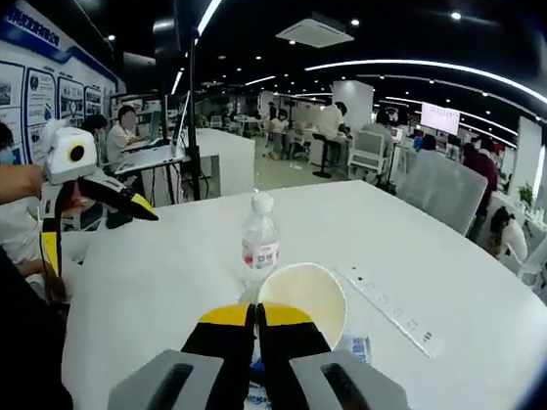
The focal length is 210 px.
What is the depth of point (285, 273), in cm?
13.5
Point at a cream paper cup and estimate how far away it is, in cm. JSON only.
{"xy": [306, 287], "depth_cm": 13.9}
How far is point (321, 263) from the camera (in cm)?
44.4
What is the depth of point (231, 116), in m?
5.47
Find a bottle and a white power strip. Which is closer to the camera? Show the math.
Bottle: pixel (260, 245), depth ≈ 31.7 cm
White power strip: pixel (413, 326), depth ≈ 25.8 cm
Depths: 25.8 < 31.7
Answer: white power strip
